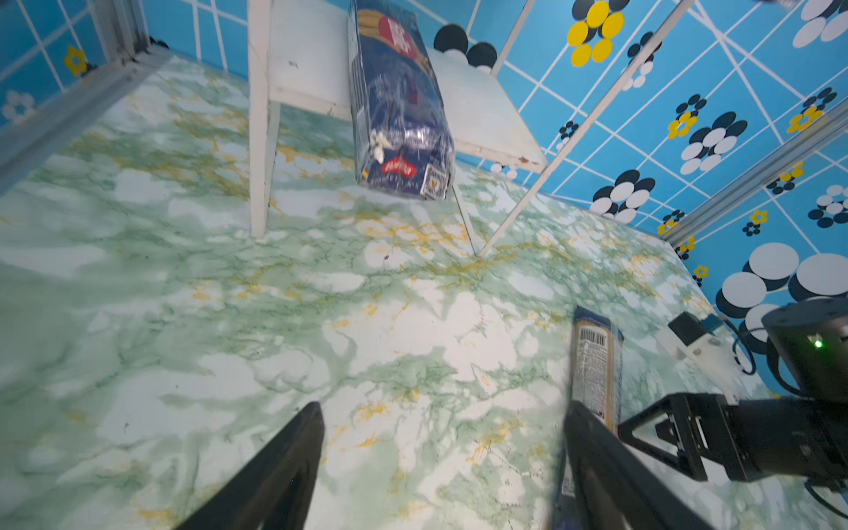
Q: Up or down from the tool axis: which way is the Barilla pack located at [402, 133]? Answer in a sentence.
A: To aim directly at the Barilla pack located at [402, 133], the end effector must shift, in its own frame, up.
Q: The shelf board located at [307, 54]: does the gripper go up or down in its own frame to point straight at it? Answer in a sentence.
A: In the gripper's frame, the vertical direction toward the shelf board located at [307, 54] is up.
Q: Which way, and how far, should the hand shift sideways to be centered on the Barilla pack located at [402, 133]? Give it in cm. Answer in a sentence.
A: The lateral shift required before the jaws line up with the Barilla pack located at [402, 133] is 2.1cm left.
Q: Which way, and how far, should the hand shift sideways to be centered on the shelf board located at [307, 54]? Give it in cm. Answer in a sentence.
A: The lateral shift required before the jaws line up with the shelf board located at [307, 54] is 11.1cm left.
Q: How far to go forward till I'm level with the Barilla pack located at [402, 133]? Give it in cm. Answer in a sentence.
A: The gripper's remaining advance to be level with the Barilla pack located at [402, 133] is 11.9cm.
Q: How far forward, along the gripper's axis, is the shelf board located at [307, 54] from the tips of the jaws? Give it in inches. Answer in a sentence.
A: The axial distance from the jaws to the shelf board located at [307, 54] is 9.1in.
